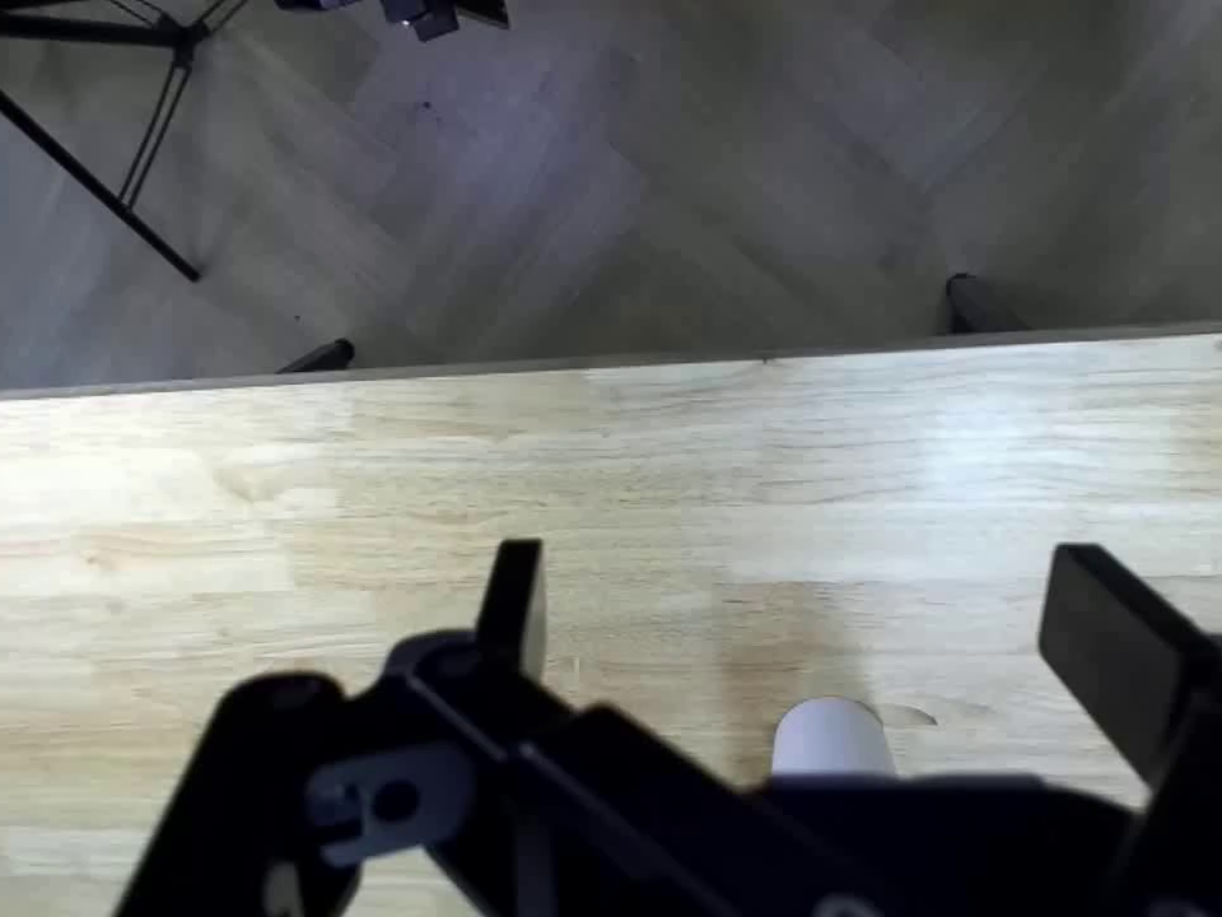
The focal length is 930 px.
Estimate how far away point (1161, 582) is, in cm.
52.9
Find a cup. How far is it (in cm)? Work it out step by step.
Position in the image: (830, 739)
Endpoints: (774, 736), (885, 736)
Apparent size = 885 − 774 = 111 px
Physical size ≈ 6.6 cm
Distance from the camera = focal length × physical size ÷ apparent size = 930 × 6.6 ÷ 111 = 55.3 cm
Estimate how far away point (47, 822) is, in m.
0.730
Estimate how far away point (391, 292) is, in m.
1.412
